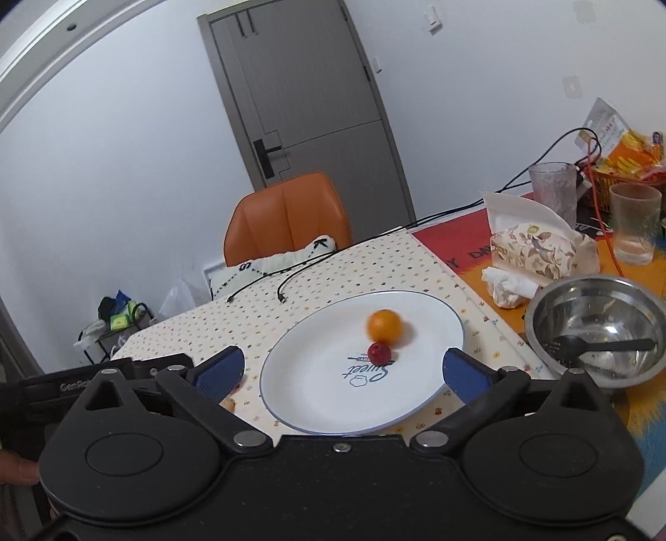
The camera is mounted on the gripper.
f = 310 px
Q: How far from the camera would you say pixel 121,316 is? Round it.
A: Estimated at 160 centimeters.
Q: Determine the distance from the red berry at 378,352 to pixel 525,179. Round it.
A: approx 80 centimeters
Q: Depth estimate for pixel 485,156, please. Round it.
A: Estimated at 96 centimeters.
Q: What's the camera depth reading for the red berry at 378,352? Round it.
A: 30 centimeters or so.
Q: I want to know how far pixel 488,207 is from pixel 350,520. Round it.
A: Looks like 40 centimeters.
